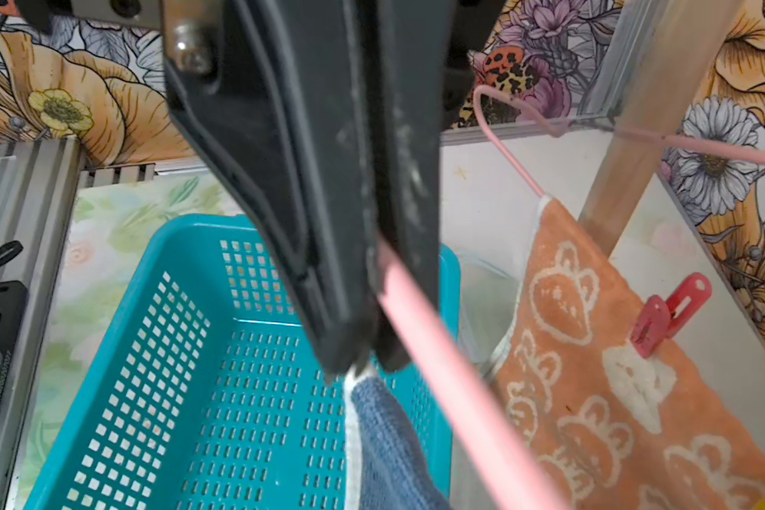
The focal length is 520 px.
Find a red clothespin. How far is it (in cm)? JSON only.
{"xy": [662, 318], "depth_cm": 23.7}
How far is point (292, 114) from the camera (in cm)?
6.1
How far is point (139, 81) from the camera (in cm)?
59.9
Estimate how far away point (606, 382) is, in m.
0.307
